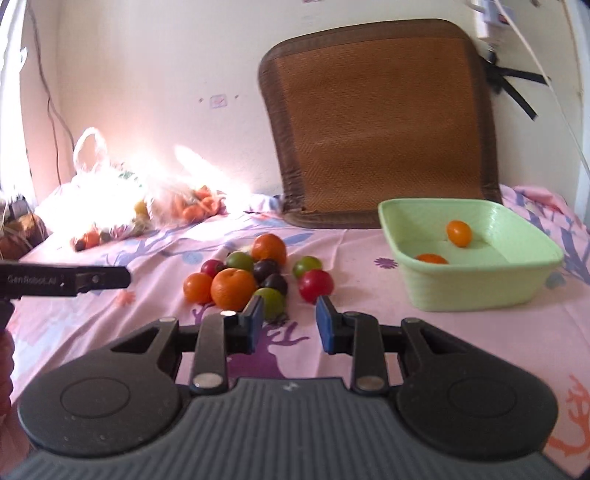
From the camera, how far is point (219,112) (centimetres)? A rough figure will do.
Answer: 48 centimetres
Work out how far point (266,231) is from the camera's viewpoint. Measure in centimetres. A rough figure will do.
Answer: 41 centimetres
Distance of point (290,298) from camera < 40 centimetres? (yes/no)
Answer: yes
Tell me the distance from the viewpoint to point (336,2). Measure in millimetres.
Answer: 337 millimetres
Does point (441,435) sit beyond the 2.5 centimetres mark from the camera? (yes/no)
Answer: yes
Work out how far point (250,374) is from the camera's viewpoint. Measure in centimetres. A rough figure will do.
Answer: 17 centimetres
